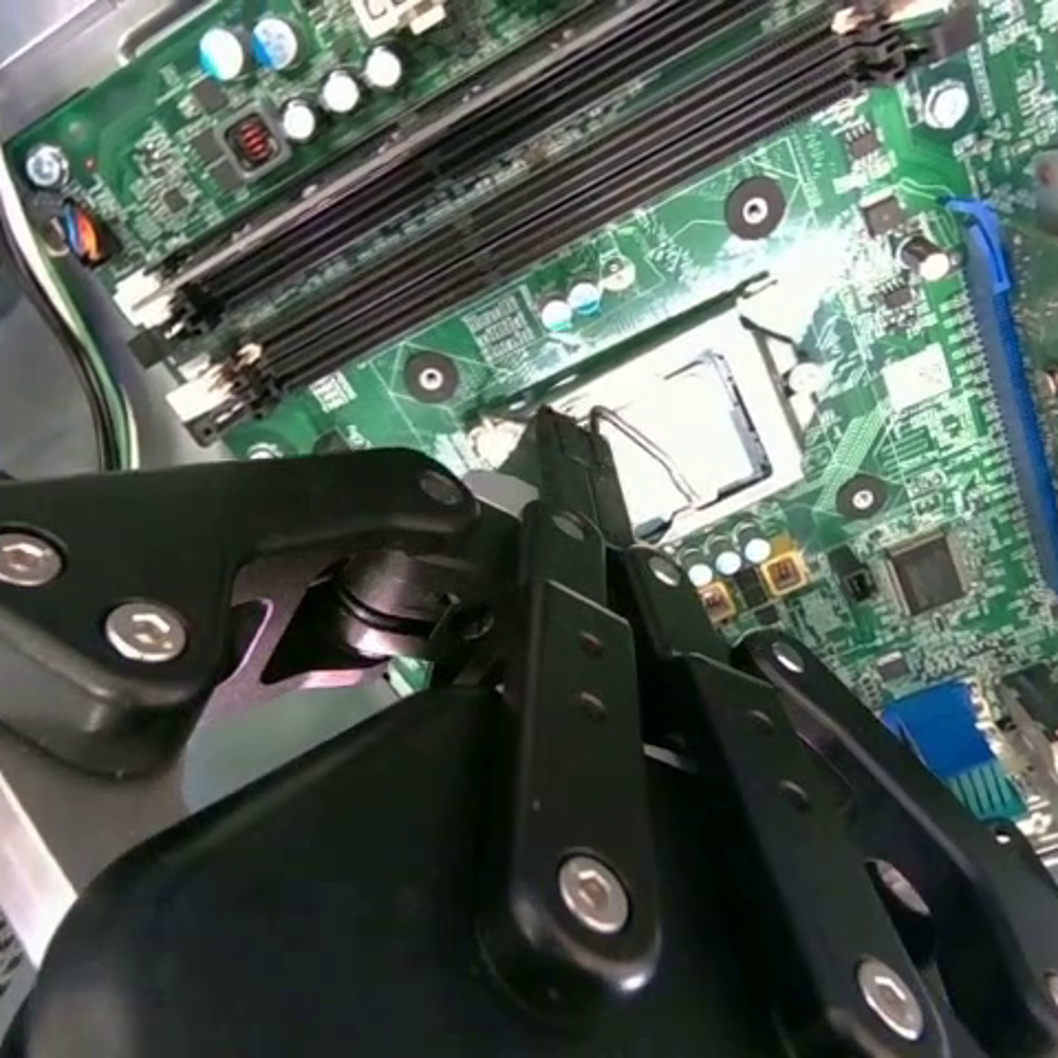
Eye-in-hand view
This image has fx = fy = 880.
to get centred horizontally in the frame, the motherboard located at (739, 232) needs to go left.
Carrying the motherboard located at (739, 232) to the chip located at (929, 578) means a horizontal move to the right in the frame.
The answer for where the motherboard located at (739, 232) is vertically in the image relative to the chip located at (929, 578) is up.
